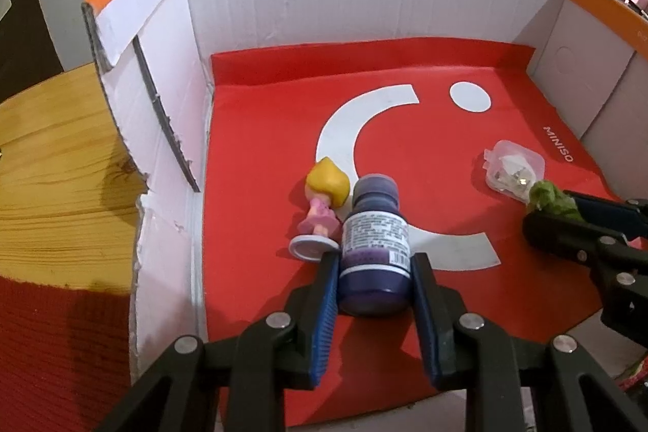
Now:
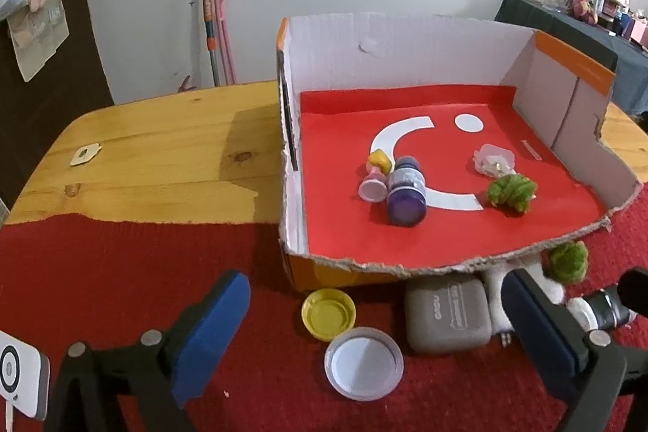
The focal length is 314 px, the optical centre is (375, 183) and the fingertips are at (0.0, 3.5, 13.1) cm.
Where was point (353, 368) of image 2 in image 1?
out of view
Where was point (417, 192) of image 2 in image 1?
[392, 273]
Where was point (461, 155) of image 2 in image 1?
[462, 152]
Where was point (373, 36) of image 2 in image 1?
out of view
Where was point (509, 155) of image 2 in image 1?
[536, 159]
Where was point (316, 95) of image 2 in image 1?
[236, 57]
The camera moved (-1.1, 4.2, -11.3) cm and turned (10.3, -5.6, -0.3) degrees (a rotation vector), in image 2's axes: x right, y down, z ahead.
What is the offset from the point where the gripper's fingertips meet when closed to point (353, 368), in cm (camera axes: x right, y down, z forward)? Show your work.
Same point in image 1: out of view, so can't triangulate
Estimated depth ≈ 14.7 cm
Right of the camera ≈ -1.1 cm
Down from the camera ≈ 9.9 cm
From the fingertips = (right, down, depth) - fingertips = (-1.1, 9.9, 14.7) - (0.0, 3.5, 13.1) = (-1.1, 6.4, 1.6) cm
Would the fingertips close on that exact spot? no
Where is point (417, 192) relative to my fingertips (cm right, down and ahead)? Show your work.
Same point in image 1: (392, 273)
Lens distortion: small
With the camera's turn undone = (392, 273) rotated by (-10.3, 5.6, 0.3) degrees = (425, 340)
Shift in y = 340 - 192 = 148 px
Pixels from centre = 340 - 183 = 157 px
Depth = (focal length * move down - pixels from centre * move ahead) / shift = (314 * 4.2 - 157 * (-11.3)) / 148 = (1318.8 - (-1774.1)) / 148 = 3092.9 / 148 = 20.9 cm
Right of the camera = (x - centre x) * depth / focal length = (417 - 375) * 20.9 / 314 = 2.8 cm
Down from the camera = (y - centre y) * depth / focal length = (192 - 183) * 20.9 / 314 = 0.6 cm
From the fingertips = (right, down, depth) - fingertips = (2.8, 0.6, 20.9) - (0.0, 3.5, 13.1) = (2.8, -2.9, 7.8) cm
Would the fingertips close on that exact spot? no
